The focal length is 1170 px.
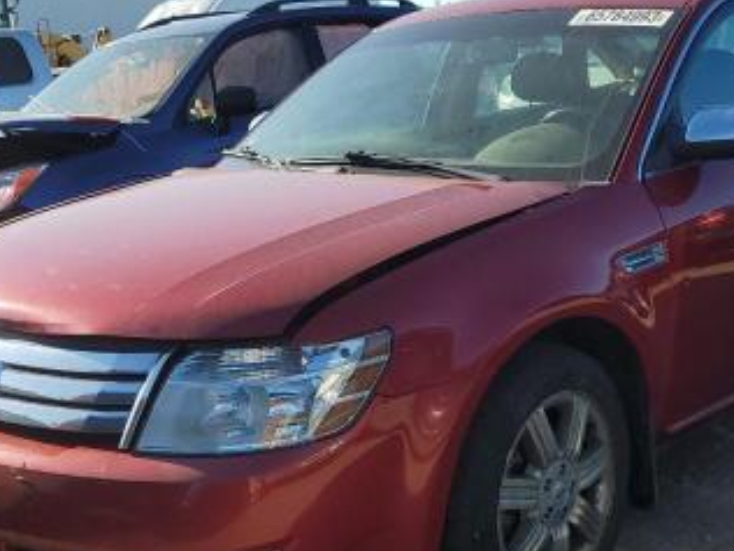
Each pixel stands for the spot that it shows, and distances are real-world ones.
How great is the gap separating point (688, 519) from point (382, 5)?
4.99 meters

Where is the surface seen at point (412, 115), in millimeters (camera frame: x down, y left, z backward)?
(-537, -154, -3934)

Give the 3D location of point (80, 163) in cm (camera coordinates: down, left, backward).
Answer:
(-56, 145, -607)

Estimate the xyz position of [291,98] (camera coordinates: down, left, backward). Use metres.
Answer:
(-0.67, 0.28, -4.48)

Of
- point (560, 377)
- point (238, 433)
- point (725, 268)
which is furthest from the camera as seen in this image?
point (725, 268)

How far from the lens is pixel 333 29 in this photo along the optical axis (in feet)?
24.9

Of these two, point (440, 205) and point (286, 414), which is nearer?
point (286, 414)

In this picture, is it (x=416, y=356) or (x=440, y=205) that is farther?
(x=440, y=205)

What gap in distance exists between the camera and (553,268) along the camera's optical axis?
299 cm

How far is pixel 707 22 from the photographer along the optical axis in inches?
149

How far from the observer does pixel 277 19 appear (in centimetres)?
722

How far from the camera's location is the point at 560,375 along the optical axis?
2.98 m

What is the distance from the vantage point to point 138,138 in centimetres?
627

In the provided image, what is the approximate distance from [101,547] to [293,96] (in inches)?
92.9

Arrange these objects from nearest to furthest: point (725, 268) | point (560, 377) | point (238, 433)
point (238, 433), point (560, 377), point (725, 268)

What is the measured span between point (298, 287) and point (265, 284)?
78 mm

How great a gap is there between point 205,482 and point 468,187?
1262mm

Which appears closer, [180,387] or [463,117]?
[180,387]

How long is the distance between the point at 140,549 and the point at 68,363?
456 mm

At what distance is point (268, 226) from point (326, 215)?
6.3 inches

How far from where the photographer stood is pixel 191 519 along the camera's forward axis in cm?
243

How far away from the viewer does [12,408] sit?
2706 millimetres

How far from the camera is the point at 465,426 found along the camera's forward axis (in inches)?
108
